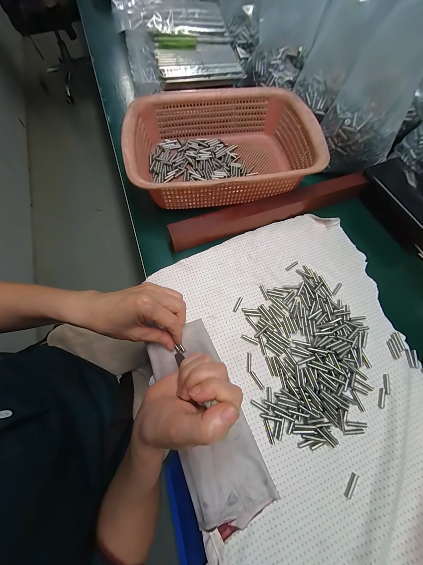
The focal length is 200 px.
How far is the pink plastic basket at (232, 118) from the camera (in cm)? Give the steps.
Edges: (122, 154), (327, 142)
Real size ≈ 35.1 cm
Size in pixels = √((327 - 122)² + (154 - 142)²) = 205 px
Depth = focal length × real size / size in pixels = 200 × 35.1 / 205 = 34.2 cm
